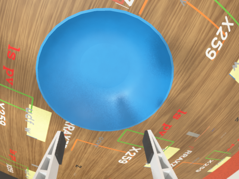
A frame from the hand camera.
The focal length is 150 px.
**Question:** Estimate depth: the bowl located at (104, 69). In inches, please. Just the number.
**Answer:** 9.5

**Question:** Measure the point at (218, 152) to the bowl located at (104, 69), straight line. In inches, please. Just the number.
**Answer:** 19.8

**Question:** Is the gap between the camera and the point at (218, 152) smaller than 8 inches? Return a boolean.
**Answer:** False

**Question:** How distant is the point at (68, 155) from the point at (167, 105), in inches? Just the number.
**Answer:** 11.6

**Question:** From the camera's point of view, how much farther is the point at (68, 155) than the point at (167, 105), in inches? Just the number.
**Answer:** 3.2

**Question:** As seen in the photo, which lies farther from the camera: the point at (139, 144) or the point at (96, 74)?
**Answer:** point at (139, 144)

